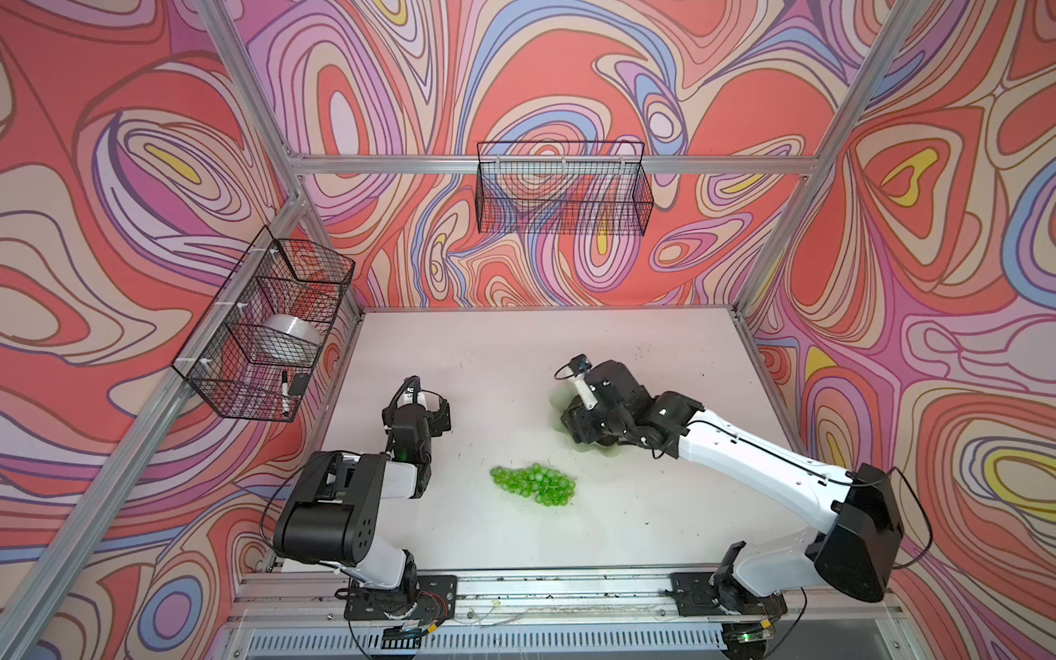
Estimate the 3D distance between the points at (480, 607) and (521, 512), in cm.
18.3
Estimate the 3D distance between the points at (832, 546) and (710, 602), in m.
0.408
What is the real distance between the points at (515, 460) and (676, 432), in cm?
47.4
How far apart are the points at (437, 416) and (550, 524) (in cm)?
32.8
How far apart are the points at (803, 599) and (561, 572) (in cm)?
41.7
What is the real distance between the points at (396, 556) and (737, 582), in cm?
54.5
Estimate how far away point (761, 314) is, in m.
1.196
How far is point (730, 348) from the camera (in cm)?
115.6
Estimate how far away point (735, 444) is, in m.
0.503
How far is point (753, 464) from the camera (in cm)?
48.0
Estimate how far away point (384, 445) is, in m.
0.753
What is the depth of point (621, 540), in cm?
82.1
